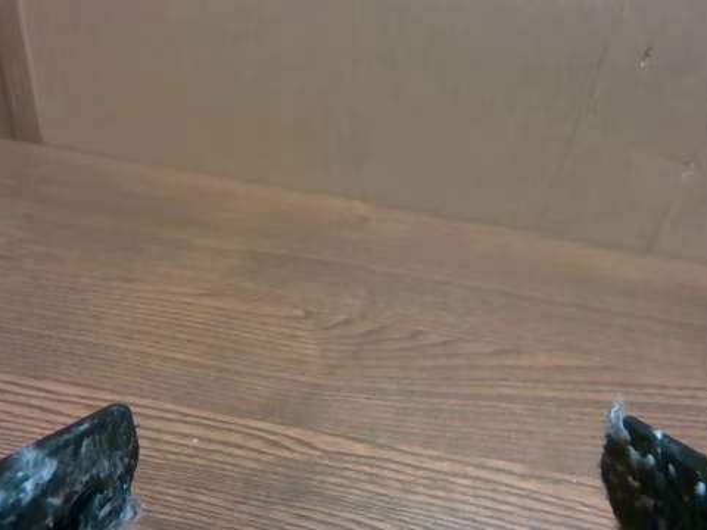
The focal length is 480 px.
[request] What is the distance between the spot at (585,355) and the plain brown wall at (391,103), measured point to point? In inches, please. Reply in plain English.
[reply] 13.8 inches or so.
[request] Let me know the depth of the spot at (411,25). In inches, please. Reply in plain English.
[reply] Close to 20.5 inches.
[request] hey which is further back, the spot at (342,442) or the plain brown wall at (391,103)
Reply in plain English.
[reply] The plain brown wall at (391,103), I'd say.
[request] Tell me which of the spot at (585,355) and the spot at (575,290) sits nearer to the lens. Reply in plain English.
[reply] Going with the spot at (585,355).
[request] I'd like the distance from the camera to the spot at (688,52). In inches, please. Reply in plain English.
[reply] About 19.4 inches.
